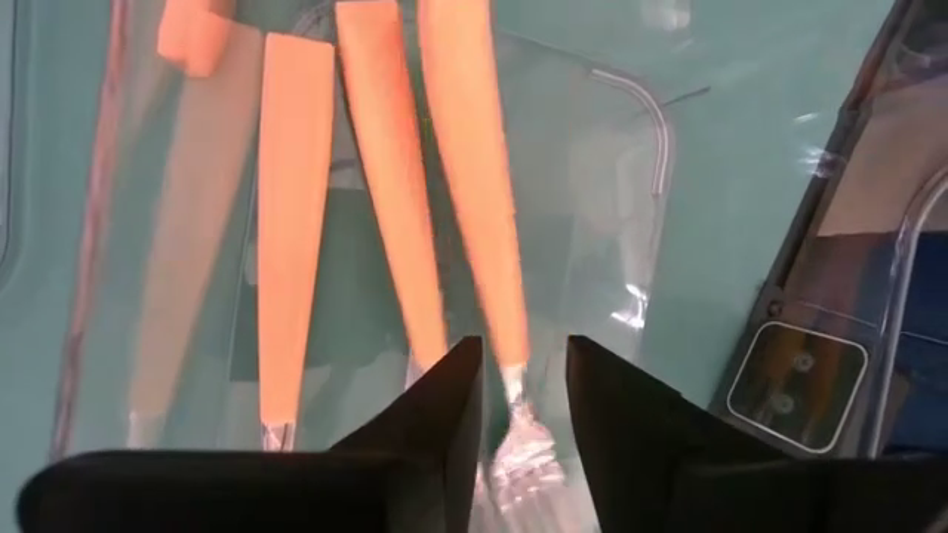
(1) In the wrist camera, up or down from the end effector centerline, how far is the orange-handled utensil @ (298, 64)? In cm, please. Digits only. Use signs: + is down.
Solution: -6.4
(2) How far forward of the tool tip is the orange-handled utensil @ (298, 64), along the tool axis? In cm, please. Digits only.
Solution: 5.2
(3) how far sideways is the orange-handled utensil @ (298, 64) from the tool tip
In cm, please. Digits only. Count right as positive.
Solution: -6.2
